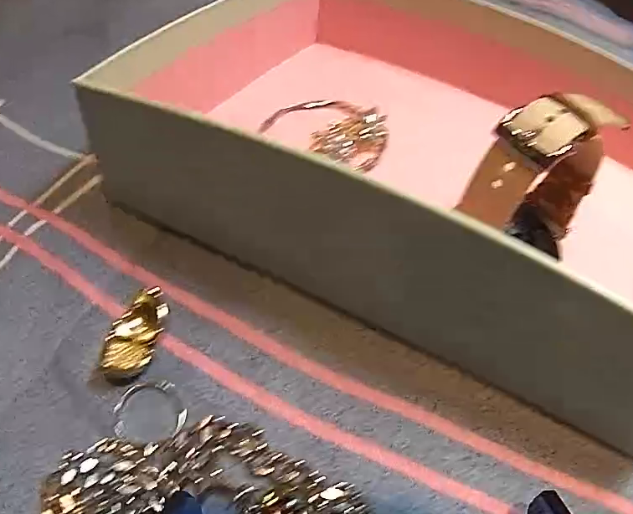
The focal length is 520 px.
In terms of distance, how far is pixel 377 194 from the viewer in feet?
0.363

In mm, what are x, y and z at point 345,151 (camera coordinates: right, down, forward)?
(10, -40, 191)

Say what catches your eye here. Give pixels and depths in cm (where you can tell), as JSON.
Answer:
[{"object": "brown-strap watch", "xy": [539, 163], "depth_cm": 12.2}, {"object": "gold charm", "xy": [342, 134], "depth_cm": 19.7}, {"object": "silver chain", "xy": [290, 509]}, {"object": "gold heart locket", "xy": [133, 331], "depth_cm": 14.0}]

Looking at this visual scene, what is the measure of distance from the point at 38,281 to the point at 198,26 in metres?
0.106

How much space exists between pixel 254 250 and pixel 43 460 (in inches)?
3.29

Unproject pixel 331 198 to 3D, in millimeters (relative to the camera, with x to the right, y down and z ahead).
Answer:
(3, -14, 119)

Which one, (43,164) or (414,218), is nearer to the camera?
(414,218)

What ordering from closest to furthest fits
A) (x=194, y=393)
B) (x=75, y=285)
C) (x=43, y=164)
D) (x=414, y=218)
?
(x=414, y=218)
(x=194, y=393)
(x=75, y=285)
(x=43, y=164)

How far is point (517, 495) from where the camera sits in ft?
0.372

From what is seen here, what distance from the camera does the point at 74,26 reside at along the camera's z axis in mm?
282

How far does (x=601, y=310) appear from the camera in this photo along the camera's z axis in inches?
3.77

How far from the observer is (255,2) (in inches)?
7.82

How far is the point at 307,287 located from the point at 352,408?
37 millimetres

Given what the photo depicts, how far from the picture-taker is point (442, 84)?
0.236m

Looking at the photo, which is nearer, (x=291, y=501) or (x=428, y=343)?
(x=291, y=501)

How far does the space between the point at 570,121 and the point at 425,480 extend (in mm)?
102

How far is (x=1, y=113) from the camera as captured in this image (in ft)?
0.706

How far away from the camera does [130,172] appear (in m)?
0.156
